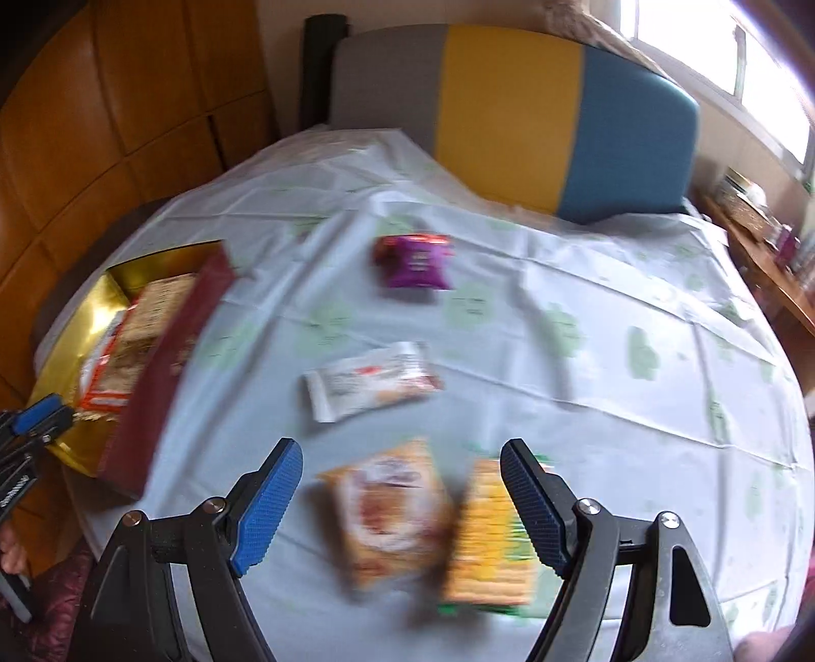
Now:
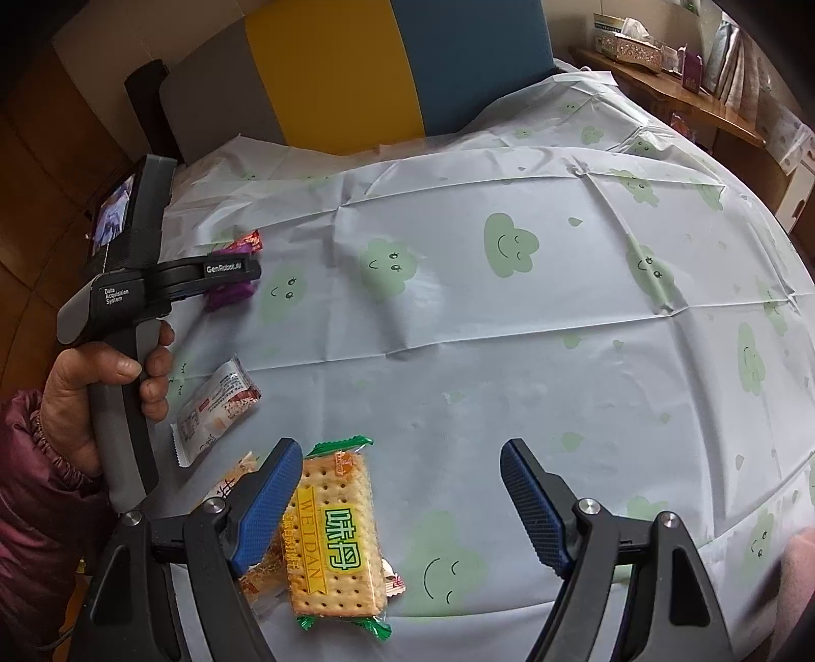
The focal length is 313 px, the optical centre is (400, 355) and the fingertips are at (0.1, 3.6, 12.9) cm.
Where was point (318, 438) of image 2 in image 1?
[492, 445]
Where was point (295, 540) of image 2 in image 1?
[476, 529]
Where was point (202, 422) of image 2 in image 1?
[362, 386]
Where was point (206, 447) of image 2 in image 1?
[357, 412]
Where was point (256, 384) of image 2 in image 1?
[440, 376]
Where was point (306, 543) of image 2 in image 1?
[491, 532]
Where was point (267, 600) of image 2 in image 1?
[394, 585]
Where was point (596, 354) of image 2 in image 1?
[675, 455]
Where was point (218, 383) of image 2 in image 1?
[390, 356]
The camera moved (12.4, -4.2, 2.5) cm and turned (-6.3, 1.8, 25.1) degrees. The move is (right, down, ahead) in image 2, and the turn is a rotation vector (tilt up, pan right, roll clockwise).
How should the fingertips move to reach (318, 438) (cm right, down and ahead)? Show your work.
Match in image 1: (492, 445)
Lens distortion: small
Corrected for the turn = (492, 445) rotated by (6.3, -1.8, -25.1) degrees = (501, 365)
Parallax in x = 501 - 318 = 183 px
Pixels from centre = 501 - 400 = 101 px
Depth = (focal length * move right - pixels from centre * move ahead) / parallax = (313 * 12.4 - 101 * 2.5) / 183 = (3881.2 - 252.5) / 183 = 3628.7 / 183 = 19.8 cm
Right of the camera ~ -5.5 cm
Down from the camera ~ 5.6 cm
Offset = (right, down, depth) - fingertips = (-5.5, 5.6, 19.8) - (0.1, 3.6, 12.9) = (-5.6, 2.0, 6.9) cm
Between the fingers? no
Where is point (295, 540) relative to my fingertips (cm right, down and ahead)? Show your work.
Match in image 1: (476, 529)
Lens distortion: too large to triangulate
Estimated depth ~ 13.3 cm
Right of the camera ~ -5.4 cm
Down from the camera ~ 9.5 cm
Offset = (right, down, depth) - fingertips = (-5.4, 9.5, 13.3) - (0.1, 3.6, 12.9) = (-5.5, 5.9, 0.4) cm
Between the fingers? no
